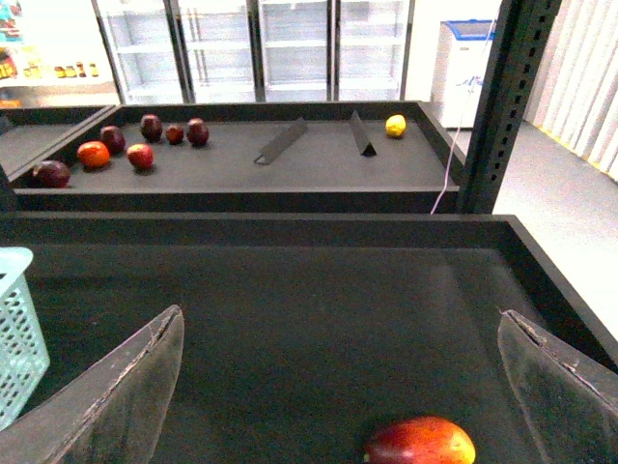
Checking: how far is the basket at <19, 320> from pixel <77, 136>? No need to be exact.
82 cm
